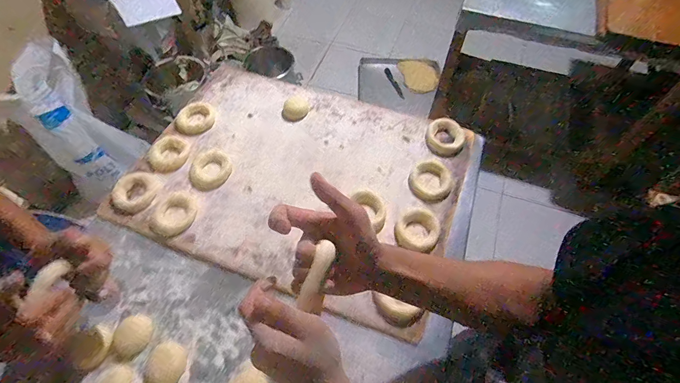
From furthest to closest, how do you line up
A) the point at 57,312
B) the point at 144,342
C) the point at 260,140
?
1. the point at 260,140
2. the point at 144,342
3. the point at 57,312

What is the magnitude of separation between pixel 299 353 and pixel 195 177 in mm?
456

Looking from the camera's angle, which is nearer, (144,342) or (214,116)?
(144,342)

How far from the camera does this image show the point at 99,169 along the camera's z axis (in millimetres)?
1552

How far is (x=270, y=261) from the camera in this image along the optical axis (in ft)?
1.924

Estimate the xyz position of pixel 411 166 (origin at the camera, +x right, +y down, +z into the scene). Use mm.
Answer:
(137, -49, 663)

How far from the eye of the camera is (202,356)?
515 millimetres

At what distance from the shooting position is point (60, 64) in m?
1.376

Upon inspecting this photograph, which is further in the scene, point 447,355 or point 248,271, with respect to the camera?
point 248,271

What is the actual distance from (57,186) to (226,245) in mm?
1361

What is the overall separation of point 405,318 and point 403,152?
0.319 m

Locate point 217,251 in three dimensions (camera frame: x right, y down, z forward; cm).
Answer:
(-21.1, 10.3, 59.3)

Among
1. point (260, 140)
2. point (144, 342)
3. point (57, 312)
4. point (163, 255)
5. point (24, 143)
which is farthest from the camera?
point (24, 143)

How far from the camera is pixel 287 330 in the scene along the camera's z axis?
1.058ft

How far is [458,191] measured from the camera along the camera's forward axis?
0.639m

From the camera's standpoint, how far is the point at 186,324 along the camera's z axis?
0.539 m

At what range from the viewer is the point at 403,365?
49.4 centimetres

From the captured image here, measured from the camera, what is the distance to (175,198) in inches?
25.07

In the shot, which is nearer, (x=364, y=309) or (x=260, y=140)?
(x=364, y=309)

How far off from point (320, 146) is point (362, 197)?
0.150m

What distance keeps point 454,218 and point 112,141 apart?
5.193 feet

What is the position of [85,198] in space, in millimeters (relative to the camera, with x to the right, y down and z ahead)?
(-1159, 33, 1574)

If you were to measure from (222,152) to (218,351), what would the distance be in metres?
0.368
